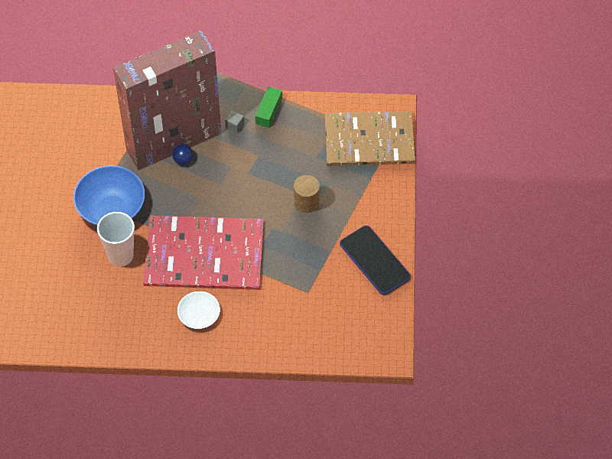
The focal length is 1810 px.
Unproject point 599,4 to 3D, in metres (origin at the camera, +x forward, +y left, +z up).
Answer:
(5.001, -0.808, 0.619)

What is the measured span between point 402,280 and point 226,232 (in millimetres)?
360

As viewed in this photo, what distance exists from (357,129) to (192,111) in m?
0.349

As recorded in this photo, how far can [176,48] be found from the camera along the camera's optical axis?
136.66 inches

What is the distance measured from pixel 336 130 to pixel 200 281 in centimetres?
44.2

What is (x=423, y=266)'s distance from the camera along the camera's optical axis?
15.003 feet

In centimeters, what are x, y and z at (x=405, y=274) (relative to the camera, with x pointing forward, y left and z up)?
(352.9, -19.4, -8.7)

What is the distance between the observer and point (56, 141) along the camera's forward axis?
3.704m

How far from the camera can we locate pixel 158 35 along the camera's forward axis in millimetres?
4953

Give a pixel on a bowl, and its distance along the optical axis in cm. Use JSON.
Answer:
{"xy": [198, 310], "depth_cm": 349.4}

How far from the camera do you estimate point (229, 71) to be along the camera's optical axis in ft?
16.041

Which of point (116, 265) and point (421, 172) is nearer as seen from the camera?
point (116, 265)

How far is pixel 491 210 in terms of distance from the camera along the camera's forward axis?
4658 mm

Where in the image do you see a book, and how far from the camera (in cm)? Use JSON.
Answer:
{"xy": [369, 138], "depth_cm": 368.8}

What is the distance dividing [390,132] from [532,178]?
109.6 centimetres

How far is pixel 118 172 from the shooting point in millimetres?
3618

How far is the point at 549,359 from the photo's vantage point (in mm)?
4436

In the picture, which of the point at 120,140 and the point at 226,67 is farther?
the point at 226,67
